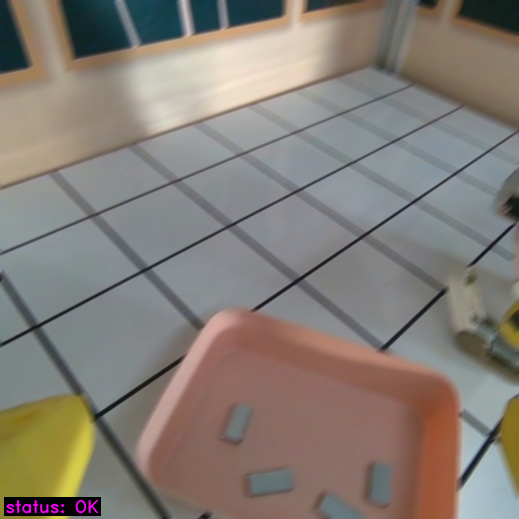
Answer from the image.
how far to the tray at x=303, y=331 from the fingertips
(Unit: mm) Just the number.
222
